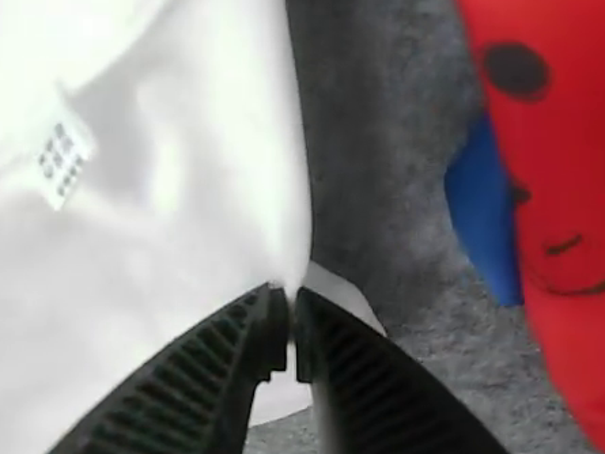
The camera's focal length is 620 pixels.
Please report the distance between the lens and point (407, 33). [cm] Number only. 12.5
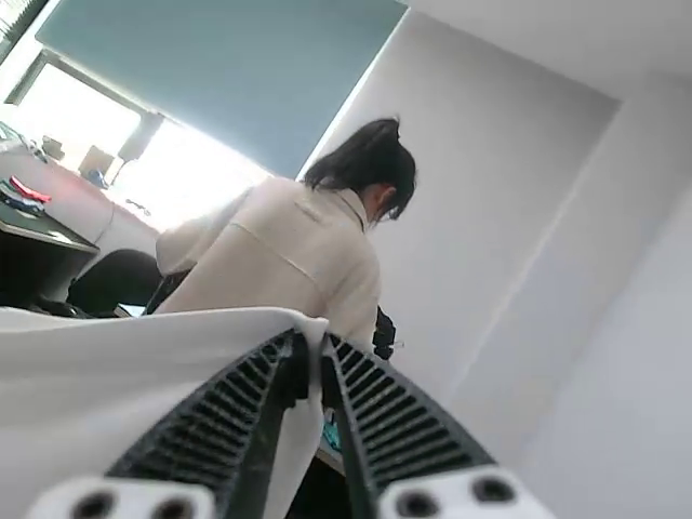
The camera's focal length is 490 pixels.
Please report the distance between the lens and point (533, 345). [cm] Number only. 159.0
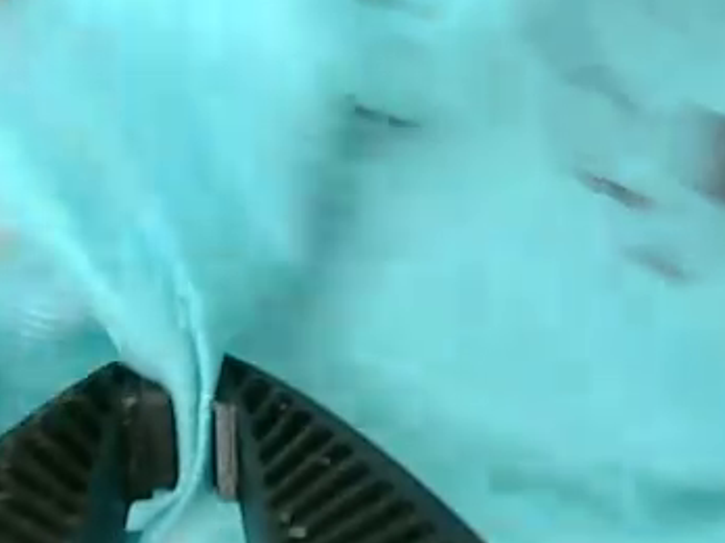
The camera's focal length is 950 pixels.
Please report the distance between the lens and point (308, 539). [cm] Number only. 9.4
